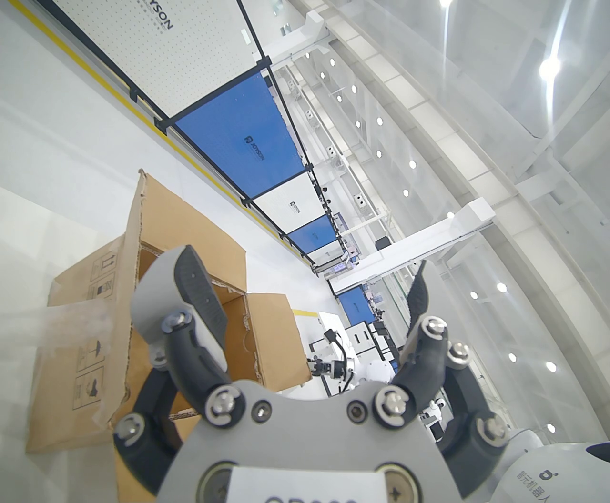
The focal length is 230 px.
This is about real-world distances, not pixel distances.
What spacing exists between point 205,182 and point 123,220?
129.9 centimetres

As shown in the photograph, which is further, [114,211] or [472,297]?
[472,297]

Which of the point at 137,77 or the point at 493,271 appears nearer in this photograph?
the point at 137,77

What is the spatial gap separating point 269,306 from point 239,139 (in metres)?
2.369

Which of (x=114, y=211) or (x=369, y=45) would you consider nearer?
(x=114, y=211)

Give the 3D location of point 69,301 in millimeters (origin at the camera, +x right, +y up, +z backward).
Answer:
(-315, -65, -279)

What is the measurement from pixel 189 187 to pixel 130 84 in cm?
87.7

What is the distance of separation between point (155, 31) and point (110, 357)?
2266 mm

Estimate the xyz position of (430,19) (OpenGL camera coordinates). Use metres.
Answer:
(2.720, 5.292, -4.693)

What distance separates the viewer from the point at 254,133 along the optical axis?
95.85 inches

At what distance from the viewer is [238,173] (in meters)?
2.797

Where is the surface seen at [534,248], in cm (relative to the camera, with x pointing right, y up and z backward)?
(488.1, 6.9, -465.5)

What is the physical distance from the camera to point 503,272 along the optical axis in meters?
5.447

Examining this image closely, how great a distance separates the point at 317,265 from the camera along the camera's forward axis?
5.880 m

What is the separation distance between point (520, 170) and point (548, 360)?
15.084ft

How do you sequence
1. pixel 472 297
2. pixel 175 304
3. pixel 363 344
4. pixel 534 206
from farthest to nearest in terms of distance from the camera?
pixel 472 297, pixel 534 206, pixel 363 344, pixel 175 304

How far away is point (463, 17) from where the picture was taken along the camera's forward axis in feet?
13.558

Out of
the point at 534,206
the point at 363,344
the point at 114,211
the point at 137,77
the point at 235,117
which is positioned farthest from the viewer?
the point at 534,206

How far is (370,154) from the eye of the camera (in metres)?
8.101

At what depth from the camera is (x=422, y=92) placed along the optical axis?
5.778 metres

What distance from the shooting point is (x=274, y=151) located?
2.726m

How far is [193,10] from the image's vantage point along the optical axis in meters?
1.442

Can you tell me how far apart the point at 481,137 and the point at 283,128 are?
5314 millimetres
